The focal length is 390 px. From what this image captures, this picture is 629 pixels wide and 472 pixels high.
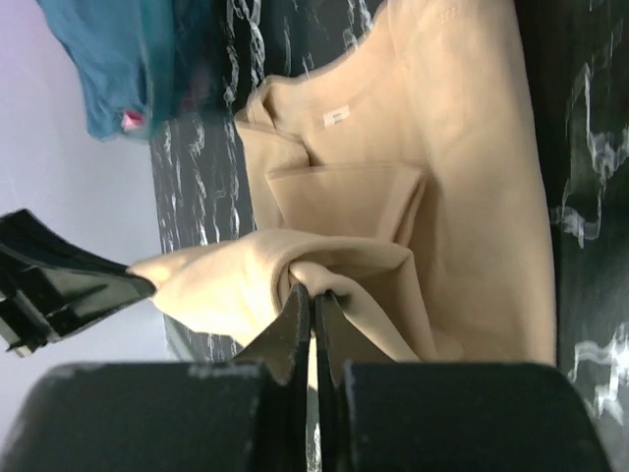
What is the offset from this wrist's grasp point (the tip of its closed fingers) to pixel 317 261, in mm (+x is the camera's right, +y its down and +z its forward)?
(2, -11, 6)

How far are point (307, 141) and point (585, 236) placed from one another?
0.619 ft

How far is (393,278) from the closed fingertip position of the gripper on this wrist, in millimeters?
54

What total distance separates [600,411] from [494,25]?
18.2 centimetres

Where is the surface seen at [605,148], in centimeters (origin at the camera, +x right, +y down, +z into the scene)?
(11.6, -3.7, 15.4)

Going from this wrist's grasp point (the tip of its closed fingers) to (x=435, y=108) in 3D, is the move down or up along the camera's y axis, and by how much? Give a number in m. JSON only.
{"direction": "up", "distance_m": 0.086}

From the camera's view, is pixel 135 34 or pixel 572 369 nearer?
pixel 572 369

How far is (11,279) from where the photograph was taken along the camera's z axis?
0.277 metres

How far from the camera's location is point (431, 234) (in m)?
0.218

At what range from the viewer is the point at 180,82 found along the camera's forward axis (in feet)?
1.271

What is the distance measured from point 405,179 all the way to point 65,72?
62.2 centimetres

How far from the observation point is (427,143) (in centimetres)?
20.6

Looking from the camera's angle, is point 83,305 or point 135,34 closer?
point 83,305

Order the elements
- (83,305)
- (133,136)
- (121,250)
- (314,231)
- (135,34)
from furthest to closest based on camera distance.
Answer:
(121,250)
(133,136)
(135,34)
(83,305)
(314,231)

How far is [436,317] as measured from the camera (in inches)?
8.73

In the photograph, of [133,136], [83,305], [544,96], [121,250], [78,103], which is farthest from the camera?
[121,250]

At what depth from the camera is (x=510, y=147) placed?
0.172 m

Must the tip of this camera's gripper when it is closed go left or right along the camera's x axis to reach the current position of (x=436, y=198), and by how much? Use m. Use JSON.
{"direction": "right", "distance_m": 0.066}

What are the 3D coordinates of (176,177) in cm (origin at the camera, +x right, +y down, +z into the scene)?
(-22.3, -9.9, 60.4)

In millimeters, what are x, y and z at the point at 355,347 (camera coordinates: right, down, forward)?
(8, 23, 84)

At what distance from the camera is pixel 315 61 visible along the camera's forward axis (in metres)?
0.284

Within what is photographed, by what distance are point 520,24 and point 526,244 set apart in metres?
0.099

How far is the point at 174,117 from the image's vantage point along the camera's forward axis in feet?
1.329

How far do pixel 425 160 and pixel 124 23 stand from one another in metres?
0.338

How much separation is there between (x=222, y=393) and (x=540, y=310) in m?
0.188

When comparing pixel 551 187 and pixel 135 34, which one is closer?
pixel 551 187

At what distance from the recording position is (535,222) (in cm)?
17.3
